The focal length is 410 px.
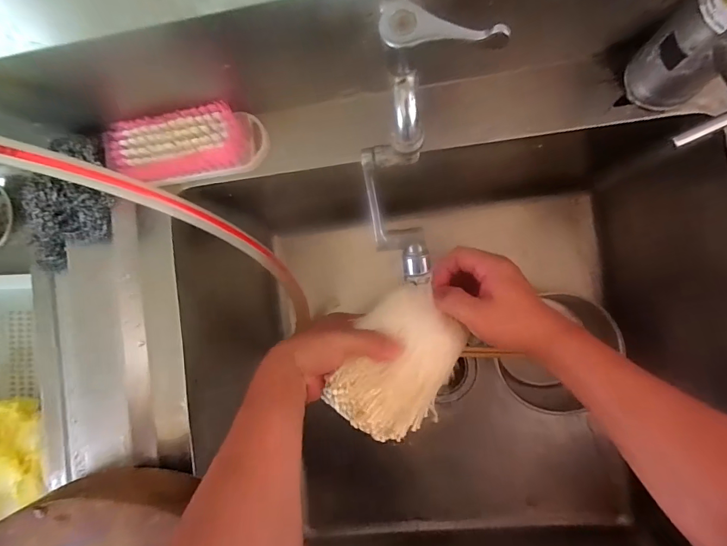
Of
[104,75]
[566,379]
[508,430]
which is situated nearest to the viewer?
[566,379]

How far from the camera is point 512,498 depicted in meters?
0.65

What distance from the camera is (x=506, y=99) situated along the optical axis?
0.36 m

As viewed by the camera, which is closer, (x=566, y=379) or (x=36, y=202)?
(x=566, y=379)

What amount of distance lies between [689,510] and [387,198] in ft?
1.55

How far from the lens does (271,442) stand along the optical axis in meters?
0.32

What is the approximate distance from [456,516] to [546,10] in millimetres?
686

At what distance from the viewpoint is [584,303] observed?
51.8 centimetres

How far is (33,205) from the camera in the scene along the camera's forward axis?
1.232ft

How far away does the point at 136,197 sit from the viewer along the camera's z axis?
1.248 ft

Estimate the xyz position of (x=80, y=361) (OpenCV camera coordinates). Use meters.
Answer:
(-0.282, 0.089, 0.413)

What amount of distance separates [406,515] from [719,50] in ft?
2.27

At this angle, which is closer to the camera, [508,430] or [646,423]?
[646,423]

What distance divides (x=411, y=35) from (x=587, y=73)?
21.5 centimetres

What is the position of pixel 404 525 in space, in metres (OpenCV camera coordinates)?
(0.066, 0.403, 0.651)

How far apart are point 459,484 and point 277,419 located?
46.5cm

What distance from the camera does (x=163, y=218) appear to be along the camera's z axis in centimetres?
40.2

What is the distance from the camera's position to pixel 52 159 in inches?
13.08

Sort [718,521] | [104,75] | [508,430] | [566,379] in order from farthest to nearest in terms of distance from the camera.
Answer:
[508,430], [104,75], [566,379], [718,521]

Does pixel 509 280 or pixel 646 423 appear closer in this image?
pixel 646 423

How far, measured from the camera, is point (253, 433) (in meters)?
0.32

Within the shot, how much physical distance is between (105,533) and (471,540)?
52.2 cm

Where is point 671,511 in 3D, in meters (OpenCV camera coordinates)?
(0.224, 0.173, 0.293)
